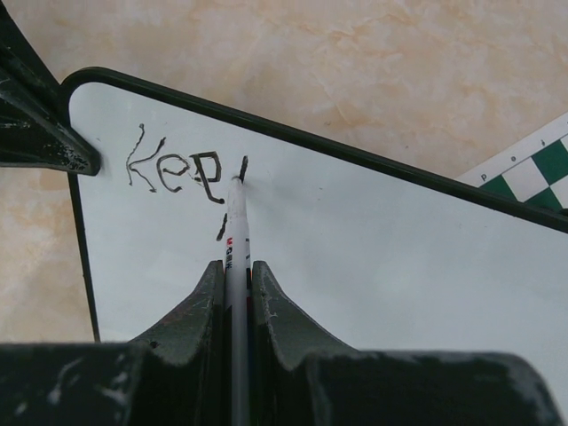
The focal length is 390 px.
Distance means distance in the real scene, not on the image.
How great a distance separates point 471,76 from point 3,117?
0.434 m

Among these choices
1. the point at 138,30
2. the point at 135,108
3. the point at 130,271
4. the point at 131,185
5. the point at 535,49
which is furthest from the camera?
the point at 535,49

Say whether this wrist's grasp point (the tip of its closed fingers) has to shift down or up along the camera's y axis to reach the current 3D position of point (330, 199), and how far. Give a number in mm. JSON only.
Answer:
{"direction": "up", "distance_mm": 28}

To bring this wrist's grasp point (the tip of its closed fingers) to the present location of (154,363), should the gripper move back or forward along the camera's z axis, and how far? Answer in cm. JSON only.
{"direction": "back", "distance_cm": 11.6}

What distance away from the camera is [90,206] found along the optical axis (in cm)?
21.5

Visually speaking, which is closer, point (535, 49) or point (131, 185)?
point (131, 185)

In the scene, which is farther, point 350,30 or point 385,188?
point 350,30

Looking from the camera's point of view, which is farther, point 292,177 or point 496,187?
point 496,187

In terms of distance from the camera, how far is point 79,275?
0.378 m

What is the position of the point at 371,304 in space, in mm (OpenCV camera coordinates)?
(50, 53, 227)

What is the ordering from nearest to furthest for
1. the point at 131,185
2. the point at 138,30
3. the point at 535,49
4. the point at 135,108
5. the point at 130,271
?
the point at 135,108
the point at 131,185
the point at 130,271
the point at 138,30
the point at 535,49

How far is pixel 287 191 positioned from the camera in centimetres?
18.4

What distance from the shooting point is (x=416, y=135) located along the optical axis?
418mm

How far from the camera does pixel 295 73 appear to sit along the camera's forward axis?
41.3cm

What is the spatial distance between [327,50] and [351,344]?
307 mm

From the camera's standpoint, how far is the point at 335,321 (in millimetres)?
244

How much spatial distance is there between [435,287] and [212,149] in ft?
0.445

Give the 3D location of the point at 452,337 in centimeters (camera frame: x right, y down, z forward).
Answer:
(9.9, 7.4, 23.4)

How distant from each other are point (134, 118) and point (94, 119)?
21mm

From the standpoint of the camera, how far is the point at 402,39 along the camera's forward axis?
0.425m

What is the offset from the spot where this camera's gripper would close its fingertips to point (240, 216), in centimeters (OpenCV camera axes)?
(-0.2, -2.0, 1.3)

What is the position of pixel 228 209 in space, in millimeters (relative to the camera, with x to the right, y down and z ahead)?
(-26, -2, 179)

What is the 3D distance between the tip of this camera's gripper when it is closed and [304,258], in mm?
69

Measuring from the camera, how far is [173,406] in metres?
0.038

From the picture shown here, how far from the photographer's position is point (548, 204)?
16.65 inches

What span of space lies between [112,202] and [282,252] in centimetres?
10.0

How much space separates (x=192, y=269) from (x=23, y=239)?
0.257 meters
